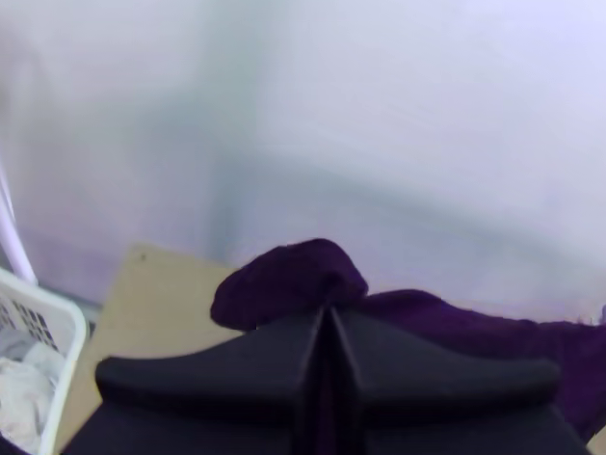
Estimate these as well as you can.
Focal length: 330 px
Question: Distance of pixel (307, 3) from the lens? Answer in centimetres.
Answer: approximately 31.1 cm

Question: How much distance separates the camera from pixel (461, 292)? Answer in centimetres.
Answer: approximately 62.8 cm

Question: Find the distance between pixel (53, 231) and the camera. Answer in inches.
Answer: approximately 21.5 in

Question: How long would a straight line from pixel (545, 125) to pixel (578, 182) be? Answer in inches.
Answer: approximately 6.4 in

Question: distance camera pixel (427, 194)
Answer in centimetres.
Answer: approximately 49.2 cm

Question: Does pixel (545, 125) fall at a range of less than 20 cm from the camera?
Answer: no

